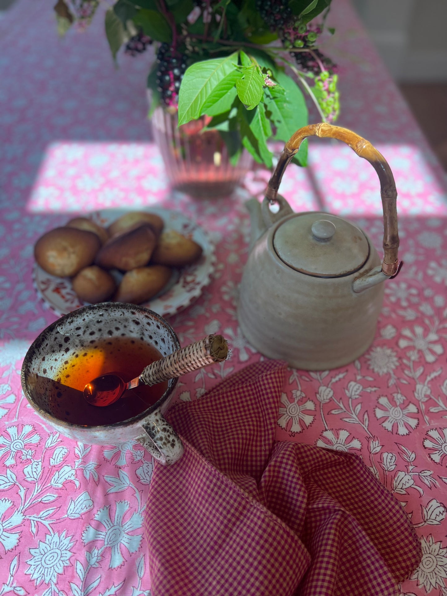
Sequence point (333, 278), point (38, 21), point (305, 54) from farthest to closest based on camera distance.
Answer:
1. point (38, 21)
2. point (305, 54)
3. point (333, 278)

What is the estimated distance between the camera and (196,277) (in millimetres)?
632

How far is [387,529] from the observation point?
0.42m

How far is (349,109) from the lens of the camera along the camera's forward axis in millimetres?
1045

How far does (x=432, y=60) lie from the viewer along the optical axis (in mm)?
2201

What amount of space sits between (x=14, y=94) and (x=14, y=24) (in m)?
0.42

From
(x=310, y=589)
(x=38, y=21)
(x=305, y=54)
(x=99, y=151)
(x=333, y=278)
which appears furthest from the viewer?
(x=38, y=21)

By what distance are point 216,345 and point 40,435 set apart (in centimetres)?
27

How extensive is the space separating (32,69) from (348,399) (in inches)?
44.6

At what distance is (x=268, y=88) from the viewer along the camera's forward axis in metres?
0.51

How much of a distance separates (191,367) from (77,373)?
177mm

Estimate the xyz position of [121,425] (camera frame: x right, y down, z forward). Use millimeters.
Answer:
(-88, 110, 386)

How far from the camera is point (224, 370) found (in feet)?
1.89

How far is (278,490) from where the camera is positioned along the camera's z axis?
0.43 metres

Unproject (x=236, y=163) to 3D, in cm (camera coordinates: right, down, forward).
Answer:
(2, -22, 72)

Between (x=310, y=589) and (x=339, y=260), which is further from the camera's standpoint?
(x=339, y=260)

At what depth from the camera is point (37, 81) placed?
111cm

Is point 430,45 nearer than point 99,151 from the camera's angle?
No

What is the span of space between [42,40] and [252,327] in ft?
3.77

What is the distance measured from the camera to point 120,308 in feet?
1.64

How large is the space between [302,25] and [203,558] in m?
0.55

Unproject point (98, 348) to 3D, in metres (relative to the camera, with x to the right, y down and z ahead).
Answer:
(-0.14, 0.06, 0.52)

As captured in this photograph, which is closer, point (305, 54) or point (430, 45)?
point (305, 54)
